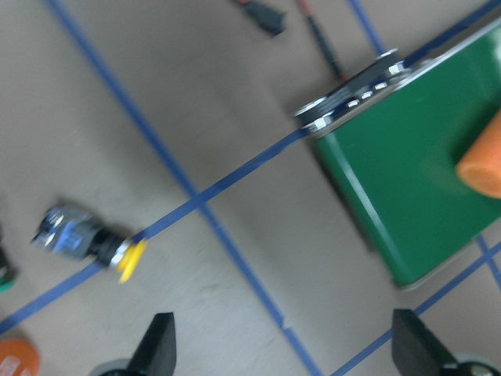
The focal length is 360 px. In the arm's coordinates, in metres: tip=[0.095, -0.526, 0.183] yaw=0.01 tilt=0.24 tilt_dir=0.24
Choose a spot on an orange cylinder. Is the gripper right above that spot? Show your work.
Orange cylinder: at (19, 359)
Where the gripper would land: (221, 239)
Gap right in the picture: about -0.171 m
Gap up in the picture: about -0.087 m
Picture right, in the arm's axes = (cos(yaw), sin(yaw)) = (cos(0.01), sin(0.01)) = (1.000, 0.010)
Picture up, in the arm's axes = (-sin(yaw), cos(yaw)) = (-0.010, 1.000)
Move = gap right * picture right + gap up * picture up = -0.171 * (1.000, 0.010) + (-0.087) * (-0.010, 1.000) = (-0.170, -0.089) m
Goal = tip + move = (0.095, -0.526) + (-0.170, -0.089) = (-0.075, -0.615) m
Length of the move = sqrt((-0.170)^2 + (-0.089)^2) = 0.192 m
Lined up (within 0.02 m)? 0.192 >= 0.02, so no
